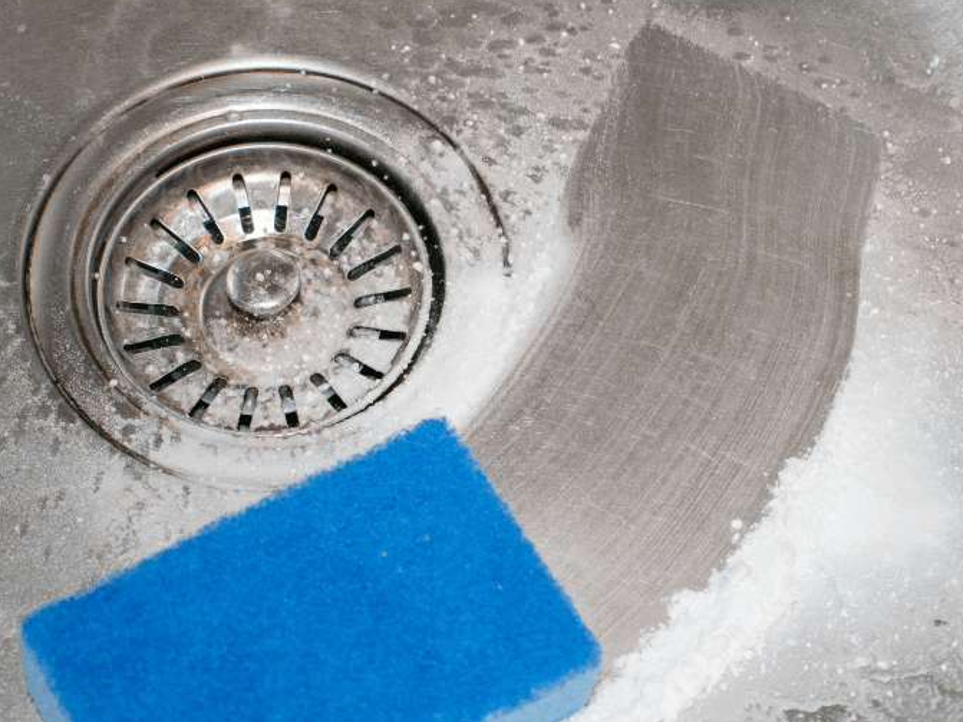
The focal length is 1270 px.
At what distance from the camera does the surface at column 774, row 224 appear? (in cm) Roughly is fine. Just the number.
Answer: 29
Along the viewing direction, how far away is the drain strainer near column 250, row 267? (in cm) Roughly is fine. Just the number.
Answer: 29
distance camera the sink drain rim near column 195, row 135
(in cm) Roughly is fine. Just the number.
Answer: 29
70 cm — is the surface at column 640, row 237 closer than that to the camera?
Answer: yep
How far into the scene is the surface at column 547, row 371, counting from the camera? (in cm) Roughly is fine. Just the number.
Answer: 28
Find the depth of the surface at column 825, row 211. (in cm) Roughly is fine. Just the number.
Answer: 29
